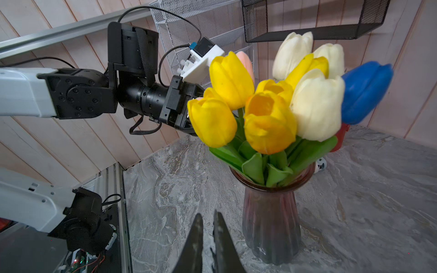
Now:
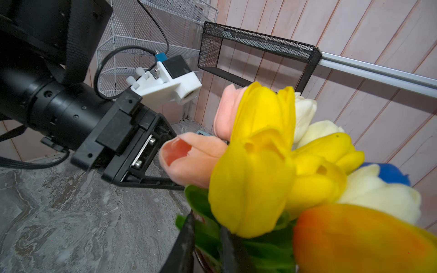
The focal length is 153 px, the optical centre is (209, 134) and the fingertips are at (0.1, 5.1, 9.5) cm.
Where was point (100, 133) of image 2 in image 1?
[167, 103]
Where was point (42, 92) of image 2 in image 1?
[142, 94]
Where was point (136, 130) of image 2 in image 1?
[184, 97]
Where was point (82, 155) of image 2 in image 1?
[162, 115]
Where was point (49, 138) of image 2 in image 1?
[151, 117]
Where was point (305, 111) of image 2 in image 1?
[293, 47]
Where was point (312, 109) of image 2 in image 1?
[302, 43]
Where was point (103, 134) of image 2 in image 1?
[168, 103]
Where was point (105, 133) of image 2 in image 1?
[169, 102]
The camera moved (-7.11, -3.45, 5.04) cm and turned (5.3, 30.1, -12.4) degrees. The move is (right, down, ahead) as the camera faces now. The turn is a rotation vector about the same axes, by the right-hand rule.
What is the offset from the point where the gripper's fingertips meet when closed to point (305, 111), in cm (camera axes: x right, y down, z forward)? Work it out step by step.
Same point in image 1: (293, 47)
Lens distortion: small
With the camera's turn undone = (293, 47) rotated by (-5.3, -30.1, 12.4) degrees = (216, 84)
Parallax in x = 216 - 305 = -89 px
Pixels from centre = 216 - 209 = 7 px
Depth = (focal length * move right - pixels from centre * move ahead) / parallax = (153 * (-7.11) - 7 * 5.04) / (-89) = (-1087.83 - 35.28) / (-89) = -1123.11 / (-89) = 12.6 cm
Right of the camera = (x - centre x) * depth / focal length = (305 - 209) * 12.6 / 153 = 7.9 cm
Down from the camera = (y - centre y) * depth / focal length = (111 - 134) * 12.6 / 153 = -1.9 cm
From the fingertips = (right, down, depth) - fingertips = (7.9, -1.9, 12.6) - (0.1, 5.1, 9.5) = (7.8, -7.0, 3.1) cm
Would the fingertips close on that exact spot? no
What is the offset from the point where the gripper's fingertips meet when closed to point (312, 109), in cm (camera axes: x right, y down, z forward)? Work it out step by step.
Same point in image 1: (302, 43)
Lens distortion: small
With the camera's turn undone = (302, 43) rotated by (-5.3, -30.1, 12.4) degrees = (223, 84)
Parallax in x = 223 - 312 = -89 px
Pixels from centre = 223 - 209 = 14 px
Depth = (focal length * move right - pixels from centre * move ahead) / parallax = (153 * (-7.11) - 14 * 5.04) / (-89) = (-1087.83 - 70.56) / (-89) = -1158.39 / (-89) = 13.0 cm
Right of the camera = (x - centre x) * depth / focal length = (312 - 209) * 13.0 / 153 = 8.8 cm
Down from the camera = (y - centre y) * depth / focal length = (109 - 134) * 13.0 / 153 = -2.1 cm
From the fingertips = (right, down, depth) - fingertips = (8.8, -2.1, 13.0) - (0.1, 5.1, 9.5) = (8.7, -7.2, 3.5) cm
Would the fingertips close on that exact spot? no
